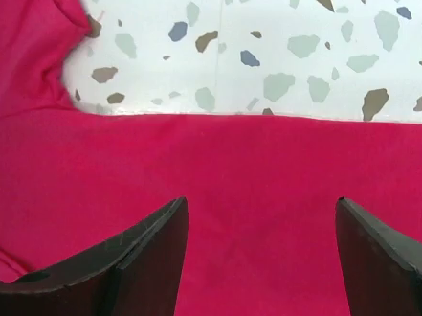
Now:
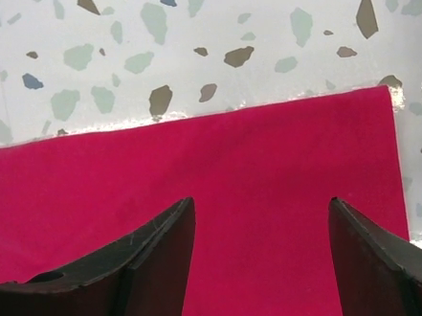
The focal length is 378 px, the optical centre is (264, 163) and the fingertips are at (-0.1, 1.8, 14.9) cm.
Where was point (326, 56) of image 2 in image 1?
out of view
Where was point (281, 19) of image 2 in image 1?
out of view
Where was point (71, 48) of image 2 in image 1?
[297, 36]
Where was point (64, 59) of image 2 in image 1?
[287, 45]
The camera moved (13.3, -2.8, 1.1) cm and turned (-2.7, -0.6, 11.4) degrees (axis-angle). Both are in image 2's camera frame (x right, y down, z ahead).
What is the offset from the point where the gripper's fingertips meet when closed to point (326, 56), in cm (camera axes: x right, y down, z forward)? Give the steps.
Same point in image 1: out of view, so can't triangulate
Depth by eye ~ 22.4 cm
Right of the camera = (x - centre x) * depth / focal length = (326 - 264) * 22.4 / 378 = 3.7 cm
Down from the camera = (y - centre y) * depth / focal length = (56 - 163) * 22.4 / 378 = -6.3 cm
Offset = (right, down, depth) - fingertips = (3.7, -6.3, 22.4) - (-0.1, 1.8, 14.9) = (3.8, -8.1, 7.5) cm
Between the fingers? no
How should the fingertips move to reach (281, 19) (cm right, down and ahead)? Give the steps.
Same point in image 1: out of view, so can't triangulate
Depth by eye ~ 22.5 cm
Right of the camera = (x - centre x) * depth / focal length = (281 - 264) * 22.5 / 378 = 1.0 cm
Down from the camera = (y - centre y) * depth / focal length = (19 - 163) * 22.5 / 378 = -8.6 cm
Offset = (right, down, depth) - fingertips = (1.0, -8.6, 22.5) - (-0.1, 1.8, 14.9) = (1.1, -10.4, 7.6) cm
Between the fingers? no
